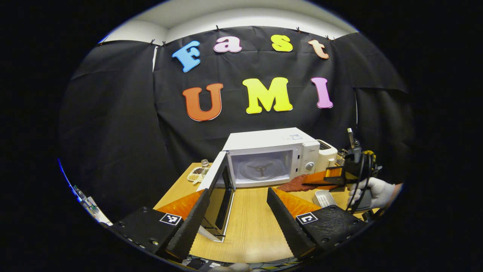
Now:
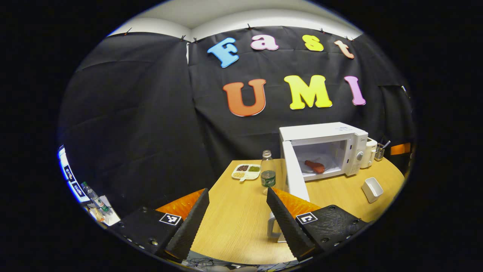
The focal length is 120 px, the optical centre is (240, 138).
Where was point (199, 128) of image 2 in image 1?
[161, 132]
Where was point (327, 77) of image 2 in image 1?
[291, 79]
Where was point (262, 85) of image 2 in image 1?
[219, 90]
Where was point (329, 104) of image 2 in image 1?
[290, 108]
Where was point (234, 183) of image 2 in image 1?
[189, 185]
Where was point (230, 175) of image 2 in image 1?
[186, 177]
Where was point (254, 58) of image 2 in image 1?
[215, 62]
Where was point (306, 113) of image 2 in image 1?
[264, 117]
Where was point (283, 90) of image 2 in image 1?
[241, 94]
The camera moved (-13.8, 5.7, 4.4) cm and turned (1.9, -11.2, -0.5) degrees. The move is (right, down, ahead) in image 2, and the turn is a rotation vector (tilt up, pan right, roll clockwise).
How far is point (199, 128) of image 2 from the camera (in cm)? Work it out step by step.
In image 1: (161, 132)
Lens distortion: too large to triangulate
Depth by eye ≈ 82.0 cm
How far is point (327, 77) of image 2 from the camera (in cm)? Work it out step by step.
In image 1: (291, 79)
Lens distortion: too large to triangulate
Depth by eye ≈ 62.9 cm
